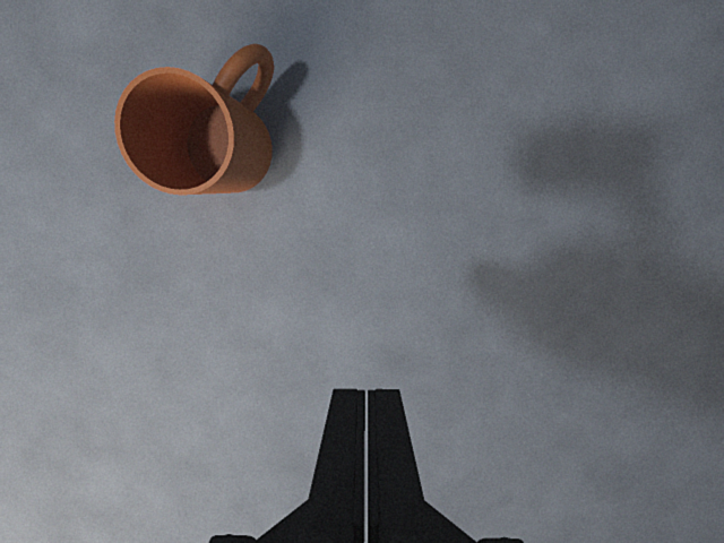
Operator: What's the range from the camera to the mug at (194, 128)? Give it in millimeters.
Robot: About 263 mm
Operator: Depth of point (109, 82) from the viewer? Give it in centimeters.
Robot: About 26.1 cm
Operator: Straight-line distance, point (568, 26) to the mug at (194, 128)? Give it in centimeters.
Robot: About 27.8 cm
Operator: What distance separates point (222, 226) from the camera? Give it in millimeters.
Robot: About 284 mm
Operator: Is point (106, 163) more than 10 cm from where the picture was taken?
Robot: Yes
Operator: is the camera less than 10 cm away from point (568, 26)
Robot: No
